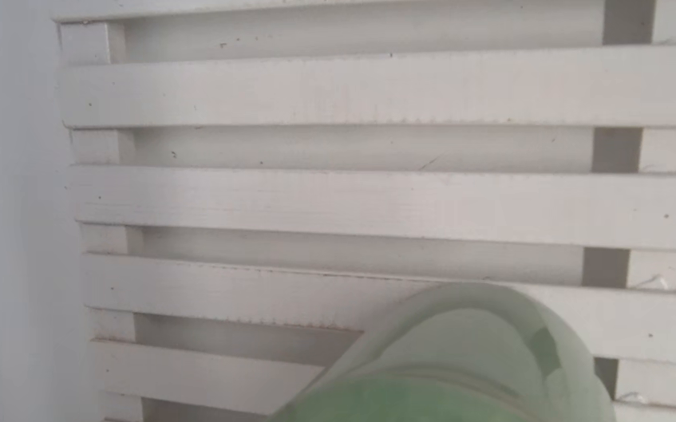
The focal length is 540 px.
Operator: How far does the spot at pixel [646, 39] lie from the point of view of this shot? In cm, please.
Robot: 15
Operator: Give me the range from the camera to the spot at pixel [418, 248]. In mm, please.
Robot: 176
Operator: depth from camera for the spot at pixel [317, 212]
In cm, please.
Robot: 18
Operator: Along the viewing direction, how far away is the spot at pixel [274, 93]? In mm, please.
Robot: 182
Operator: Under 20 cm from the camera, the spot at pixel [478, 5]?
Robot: Yes
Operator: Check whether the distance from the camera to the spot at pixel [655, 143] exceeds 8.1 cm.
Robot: Yes
